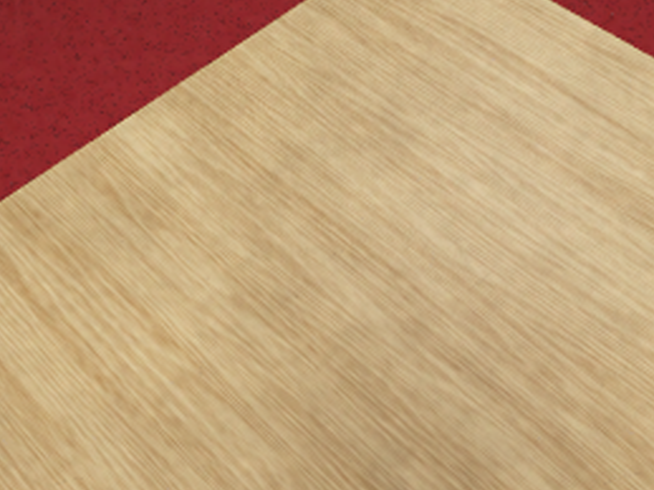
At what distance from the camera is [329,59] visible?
2.040 feet

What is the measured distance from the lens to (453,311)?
49.9 cm

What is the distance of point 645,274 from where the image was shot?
1.661 feet

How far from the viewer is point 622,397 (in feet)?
1.522
